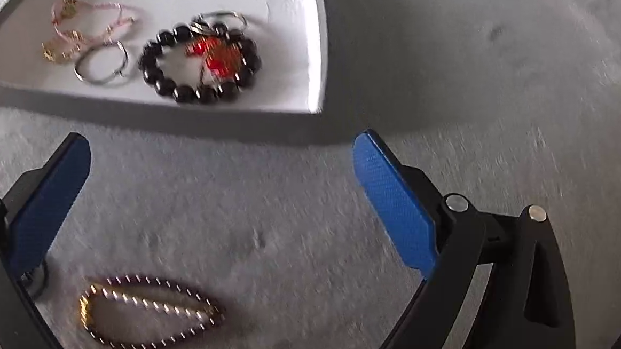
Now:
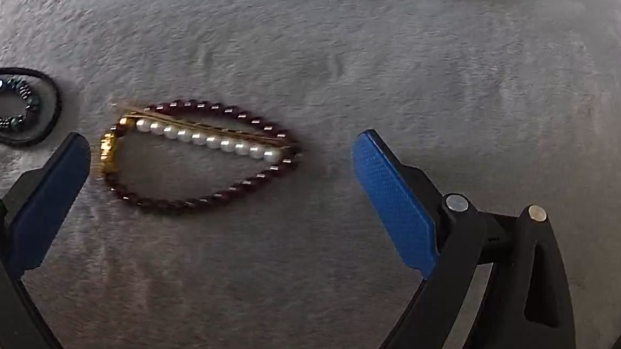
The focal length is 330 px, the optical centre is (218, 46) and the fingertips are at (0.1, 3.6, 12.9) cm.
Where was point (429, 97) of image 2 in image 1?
[343, 258]
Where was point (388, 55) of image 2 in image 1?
[309, 224]
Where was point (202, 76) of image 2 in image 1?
[149, 255]
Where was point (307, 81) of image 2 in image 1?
[233, 256]
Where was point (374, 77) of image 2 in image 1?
[293, 246]
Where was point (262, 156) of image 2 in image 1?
[195, 317]
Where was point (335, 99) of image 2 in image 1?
[256, 270]
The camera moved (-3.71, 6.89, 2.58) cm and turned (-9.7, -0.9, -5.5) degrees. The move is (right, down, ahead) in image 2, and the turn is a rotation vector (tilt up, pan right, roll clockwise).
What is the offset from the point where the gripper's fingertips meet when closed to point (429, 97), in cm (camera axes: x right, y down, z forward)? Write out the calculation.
Same point in image 1: (343, 258)
Lens distortion: too large to triangulate
Depth by eye ≈ 12.5 cm
Right of the camera ≈ 9.5 cm
Down from the camera ≈ 2.3 cm
Offset = (right, down, depth) - fingertips = (9.5, 2.3, 12.5) - (0.1, 3.6, 12.9) = (9.4, -1.3, -0.4) cm
Between the fingers? no
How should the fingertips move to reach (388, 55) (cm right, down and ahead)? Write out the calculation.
Same point in image 1: (309, 224)
Lens distortion: too large to triangulate
Depth by eye ≈ 14.1 cm
Right of the camera ≈ 8.1 cm
Down from the camera ≈ 0.4 cm
Offset = (right, down, depth) - fingertips = (8.1, 0.4, 14.1) - (0.1, 3.6, 12.9) = (8.0, -3.2, 1.2) cm
Between the fingers? no
